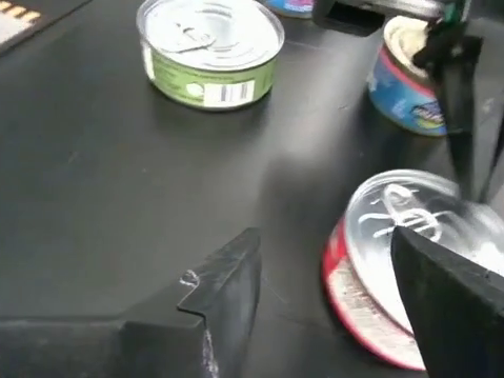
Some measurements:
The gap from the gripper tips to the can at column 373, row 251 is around 40 mm.
